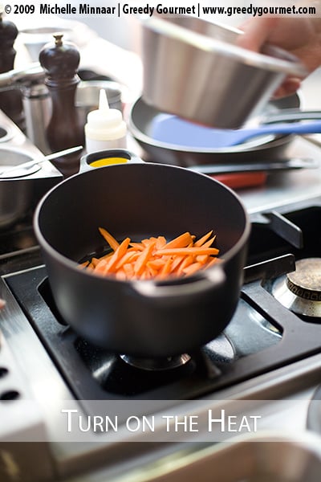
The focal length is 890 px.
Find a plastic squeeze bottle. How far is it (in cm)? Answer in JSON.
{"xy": [104, 127], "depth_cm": 129.0}
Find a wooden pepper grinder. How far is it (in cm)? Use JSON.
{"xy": [63, 101], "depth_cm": 137.1}
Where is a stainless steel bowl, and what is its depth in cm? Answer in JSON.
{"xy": [209, 71], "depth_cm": 90.3}
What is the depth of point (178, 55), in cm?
89.9
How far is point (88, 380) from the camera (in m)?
0.997
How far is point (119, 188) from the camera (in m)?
1.134
